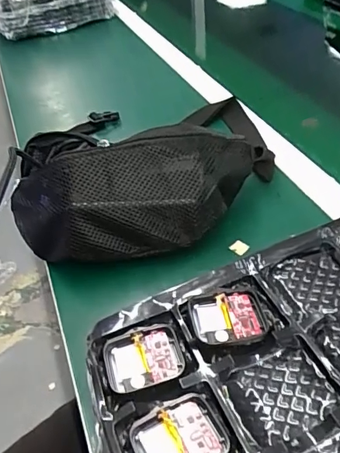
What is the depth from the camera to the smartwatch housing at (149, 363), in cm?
25.7
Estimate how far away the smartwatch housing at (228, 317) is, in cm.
26.4
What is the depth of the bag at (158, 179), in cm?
47.4
